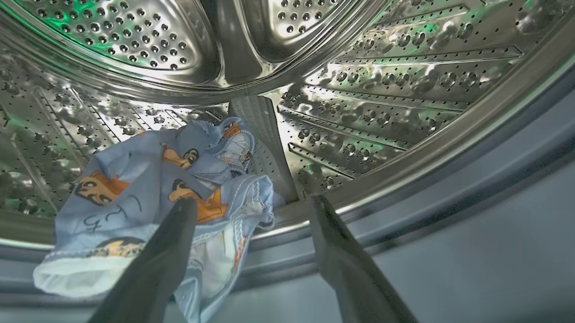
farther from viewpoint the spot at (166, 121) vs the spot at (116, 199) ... The spot at (166, 121)
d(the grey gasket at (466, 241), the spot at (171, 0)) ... 354 millimeters
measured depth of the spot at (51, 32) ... 299 millimeters
